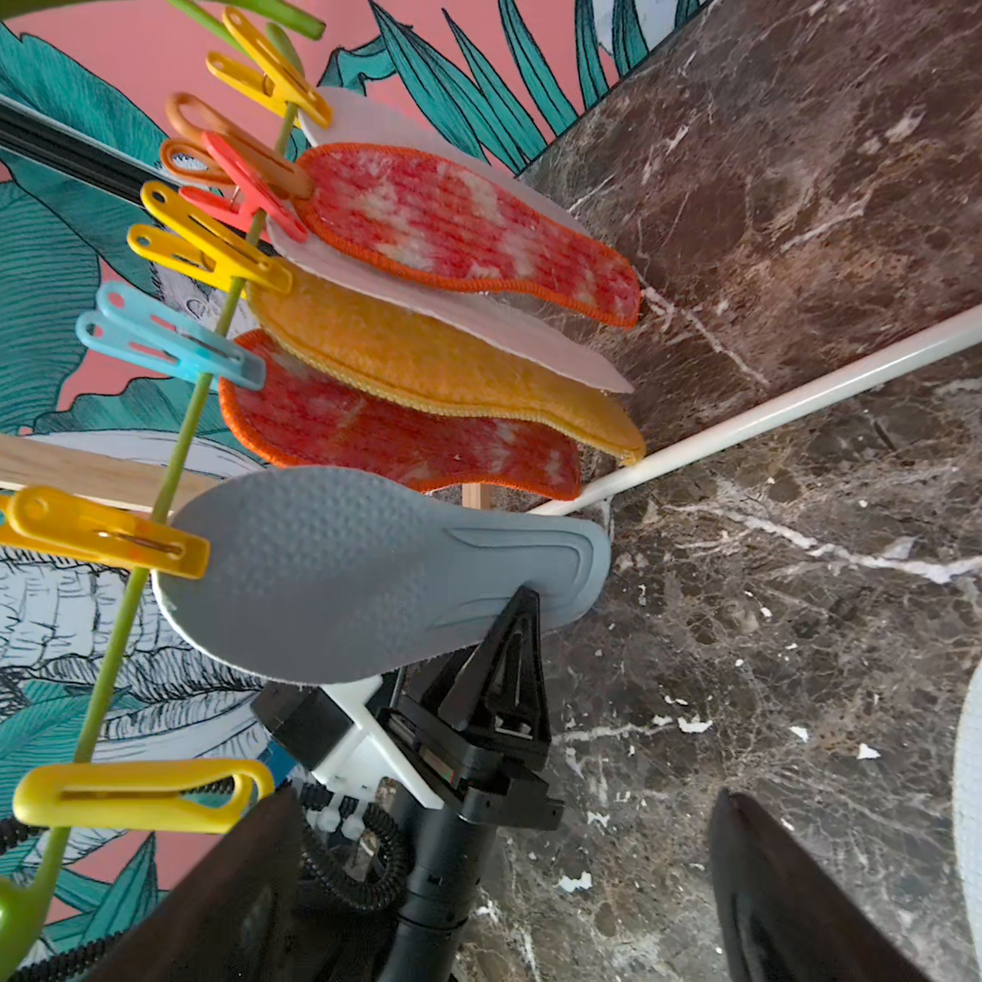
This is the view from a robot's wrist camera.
Prompt: With only leftward moves allowed in the camera's view, which of the yellow peg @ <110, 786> or the fuzzy yellow insole @ <377, 345> should be moved to close the gap between them? Return JSON.
Response: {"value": "the fuzzy yellow insole"}

Prompt: Suppose the yellow peg and the fuzzy yellow insole @ <377, 345> trade spots. Would the yellow peg then be the one farther right in the image? Return JSON.
Response: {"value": "yes"}

Prompt: If something struck the red-orange mottled insole @ <306, 421> on its left as seen in the photo, would the red-orange mottled insole @ <306, 421> move toward the middle or the edge of the frame? Return JSON.
Response: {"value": "the middle"}

Prompt: Are both of these false from the camera's view: 'the grey-blue insole @ <361, 578> is left of the gripper' and 'the gripper is right of the grey-blue insole @ <361, 578>'? Return JSON.
Response: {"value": "no"}

Prompt: Which side of the photo is the red-orange mottled insole @ <306, 421> not on, right or left? Return JSON.
Response: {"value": "right"}

Prompt: To stretch a string straight from the camera to one object, which needs the longer string, the yellow peg or the grey-blue insole @ <361, 578>? Return JSON.
Response: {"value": "the grey-blue insole"}

